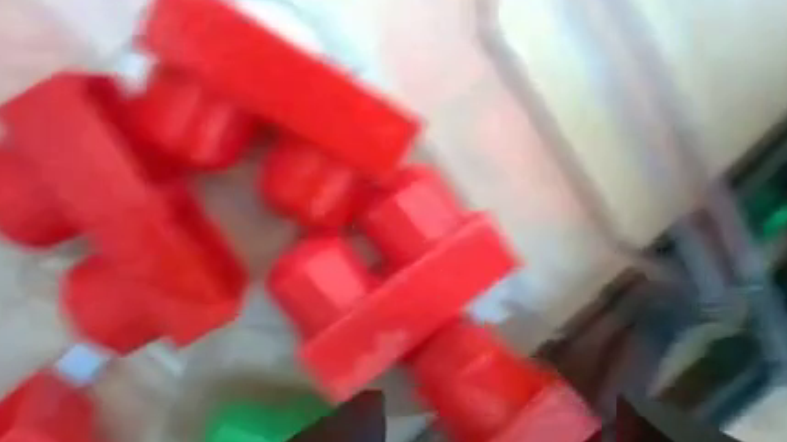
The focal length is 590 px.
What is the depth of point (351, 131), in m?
0.142
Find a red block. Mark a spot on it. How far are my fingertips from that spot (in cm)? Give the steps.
Where the fingertips would meet: at (504, 409), depth ≈ 10.9 cm
Red block: at (206, 39), depth ≈ 13.1 cm
Forward = object depth - fingertip depth = 13.1 - 10.9 = 2.2 cm
Right of the fingertips ≈ -6.4 cm
Down from the fingertips ≈ -7.8 cm
Total distance = √(forward² + right² + down²) = √(2.2² + (-6.4)² + (-7.8)²) = 10.3 cm
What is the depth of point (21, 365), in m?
0.171
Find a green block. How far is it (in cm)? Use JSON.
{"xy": [250, 426], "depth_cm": 16.7}
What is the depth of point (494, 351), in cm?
15.7
